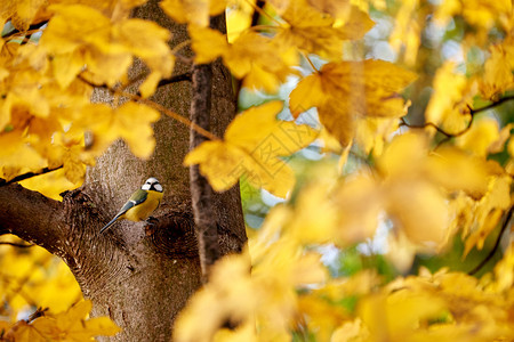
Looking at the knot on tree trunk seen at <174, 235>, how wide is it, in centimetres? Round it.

about 7 centimetres

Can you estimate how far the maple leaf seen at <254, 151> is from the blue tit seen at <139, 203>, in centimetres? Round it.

about 27 centimetres

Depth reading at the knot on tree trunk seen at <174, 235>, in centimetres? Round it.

about 100 centimetres

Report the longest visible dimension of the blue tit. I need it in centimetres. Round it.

about 11 centimetres

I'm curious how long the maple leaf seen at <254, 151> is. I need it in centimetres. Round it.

about 15 centimetres

